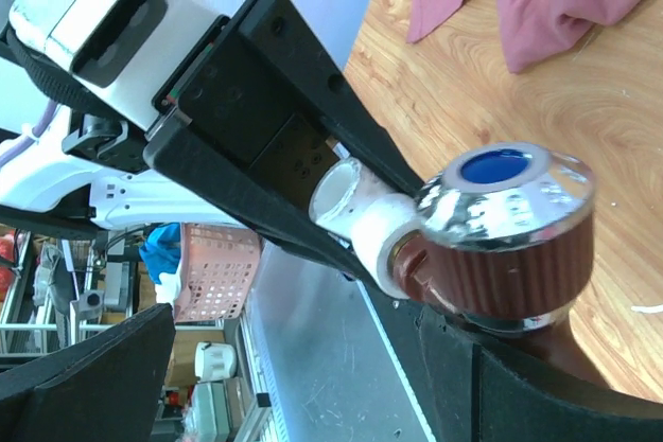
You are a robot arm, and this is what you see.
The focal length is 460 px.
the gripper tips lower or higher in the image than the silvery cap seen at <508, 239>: lower
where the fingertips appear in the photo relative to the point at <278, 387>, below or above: above
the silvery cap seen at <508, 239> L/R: right
